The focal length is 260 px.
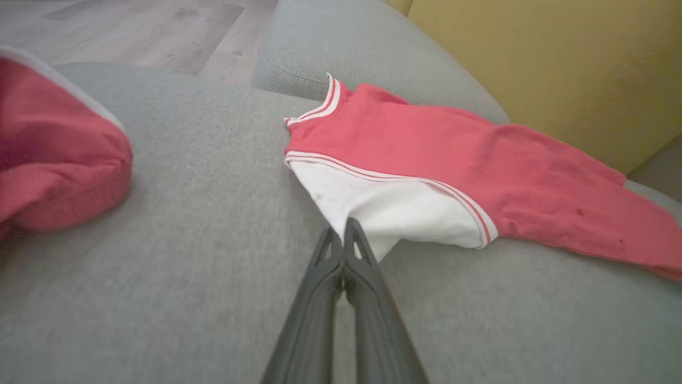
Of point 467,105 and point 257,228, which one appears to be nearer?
point 257,228

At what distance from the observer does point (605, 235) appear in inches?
8.08

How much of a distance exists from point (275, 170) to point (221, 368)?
12.4 cm

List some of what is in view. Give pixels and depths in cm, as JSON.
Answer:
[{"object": "white sleeve", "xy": [394, 213], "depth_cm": 15.0}]

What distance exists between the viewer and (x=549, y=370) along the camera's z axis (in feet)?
0.442

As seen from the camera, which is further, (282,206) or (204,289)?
(282,206)

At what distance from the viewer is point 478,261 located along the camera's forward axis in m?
0.173

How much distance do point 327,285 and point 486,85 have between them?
2.740 ft

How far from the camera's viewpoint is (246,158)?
18.9 cm

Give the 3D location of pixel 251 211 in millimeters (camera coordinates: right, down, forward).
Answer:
(-54, 5, 157)

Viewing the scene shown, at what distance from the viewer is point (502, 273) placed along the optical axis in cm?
17.1

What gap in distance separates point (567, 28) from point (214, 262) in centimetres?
77.7

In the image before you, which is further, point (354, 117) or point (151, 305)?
point (354, 117)

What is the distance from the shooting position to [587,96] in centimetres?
48.3

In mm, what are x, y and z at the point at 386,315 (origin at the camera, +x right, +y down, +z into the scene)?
(11, 28, 65)

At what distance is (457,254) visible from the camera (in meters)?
0.174

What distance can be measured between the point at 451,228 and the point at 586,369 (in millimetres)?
110

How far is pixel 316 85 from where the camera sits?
0.434m
